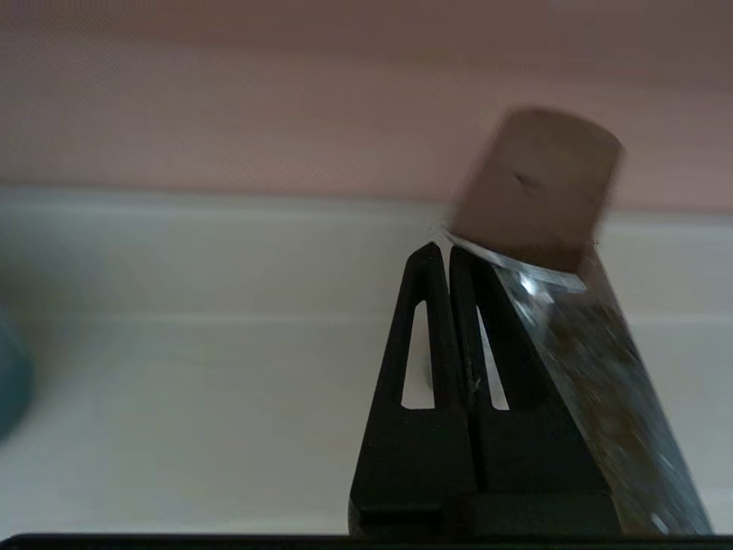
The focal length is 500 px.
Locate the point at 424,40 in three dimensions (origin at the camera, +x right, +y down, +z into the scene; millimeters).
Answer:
(29, -113, 239)

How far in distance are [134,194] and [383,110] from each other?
0.145 metres

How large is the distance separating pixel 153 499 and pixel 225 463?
37 millimetres

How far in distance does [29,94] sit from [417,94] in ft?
0.612

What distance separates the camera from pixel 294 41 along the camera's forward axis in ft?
0.775

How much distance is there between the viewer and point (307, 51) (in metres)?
0.240

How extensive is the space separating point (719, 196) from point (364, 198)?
0.235m

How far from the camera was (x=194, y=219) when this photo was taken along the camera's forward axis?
27.7 cm

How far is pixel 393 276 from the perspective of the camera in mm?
312

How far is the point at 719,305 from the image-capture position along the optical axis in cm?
34.3

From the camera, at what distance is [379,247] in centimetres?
29.8

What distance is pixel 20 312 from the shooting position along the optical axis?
0.308 metres

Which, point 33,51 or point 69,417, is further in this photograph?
point 69,417

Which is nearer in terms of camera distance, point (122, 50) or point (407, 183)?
point (122, 50)

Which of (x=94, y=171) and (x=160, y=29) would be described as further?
(x=94, y=171)

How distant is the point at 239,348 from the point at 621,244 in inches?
9.80

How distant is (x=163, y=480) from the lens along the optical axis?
10.18 inches

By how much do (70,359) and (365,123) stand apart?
0.716ft

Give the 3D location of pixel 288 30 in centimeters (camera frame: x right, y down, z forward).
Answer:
(-3.6, -11.3, 23.3)

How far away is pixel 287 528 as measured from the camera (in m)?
0.248

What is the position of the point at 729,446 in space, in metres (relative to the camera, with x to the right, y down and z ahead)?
(0.220, 0.104, 0.281)
